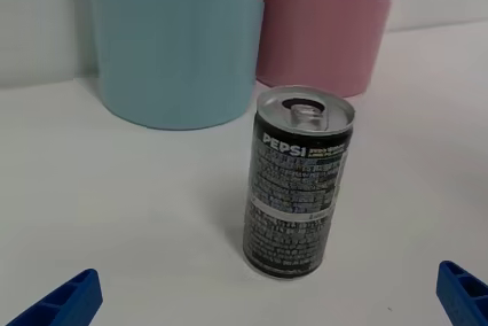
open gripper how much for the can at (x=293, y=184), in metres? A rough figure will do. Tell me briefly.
A grasp on the can at (x=293, y=184) requires a jaw opening of about 0.05 metres.
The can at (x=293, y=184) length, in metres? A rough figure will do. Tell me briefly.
Taking its longest dimension, the can at (x=293, y=184) measures about 0.11 metres.
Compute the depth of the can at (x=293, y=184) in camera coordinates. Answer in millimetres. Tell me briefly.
The camera is separated from the can at (x=293, y=184) by 233 millimetres.
